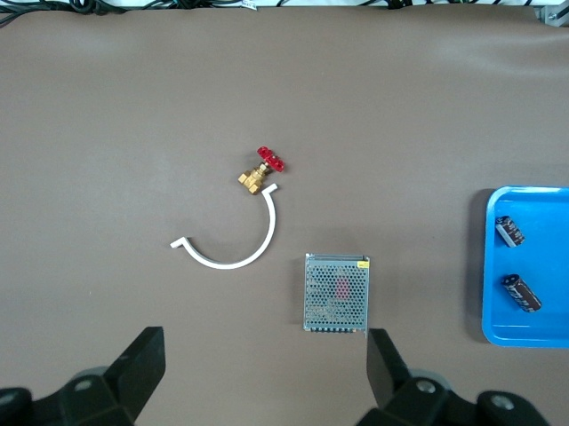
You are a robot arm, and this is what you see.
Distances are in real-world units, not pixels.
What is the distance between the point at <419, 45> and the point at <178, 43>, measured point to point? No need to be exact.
41 centimeters.

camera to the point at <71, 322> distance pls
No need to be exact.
58 centimeters.

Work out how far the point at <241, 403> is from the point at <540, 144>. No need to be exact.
68 centimeters.

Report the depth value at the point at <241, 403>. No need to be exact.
59 centimeters.

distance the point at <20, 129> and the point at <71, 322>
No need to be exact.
34 centimeters.

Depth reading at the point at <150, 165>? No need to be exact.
58 centimeters.

